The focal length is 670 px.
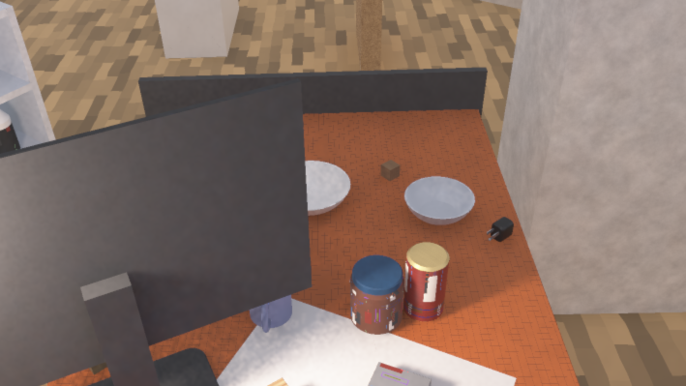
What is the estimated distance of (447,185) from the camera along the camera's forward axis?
134.2 centimetres

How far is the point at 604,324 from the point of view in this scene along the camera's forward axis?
2.057 m

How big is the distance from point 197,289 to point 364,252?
43.4 centimetres

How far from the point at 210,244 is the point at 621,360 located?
5.033 feet

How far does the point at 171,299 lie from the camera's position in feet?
2.792

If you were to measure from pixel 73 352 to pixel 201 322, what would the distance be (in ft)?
0.550

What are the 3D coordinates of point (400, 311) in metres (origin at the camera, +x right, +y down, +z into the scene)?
(0.090, 0.188, 1.063)

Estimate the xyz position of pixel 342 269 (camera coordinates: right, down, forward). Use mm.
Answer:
(-2, 137, 1195)

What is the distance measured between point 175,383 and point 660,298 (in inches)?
63.22

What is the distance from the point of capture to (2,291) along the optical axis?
72.8 centimetres

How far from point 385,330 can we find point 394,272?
0.325ft

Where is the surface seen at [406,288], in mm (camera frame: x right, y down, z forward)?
(102, 154, 1074)

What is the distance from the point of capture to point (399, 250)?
1235mm

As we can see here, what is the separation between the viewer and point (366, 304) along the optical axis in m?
1.031

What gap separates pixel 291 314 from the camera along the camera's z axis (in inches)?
43.65

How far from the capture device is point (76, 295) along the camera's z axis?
0.778 metres

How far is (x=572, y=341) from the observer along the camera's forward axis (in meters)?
2.003
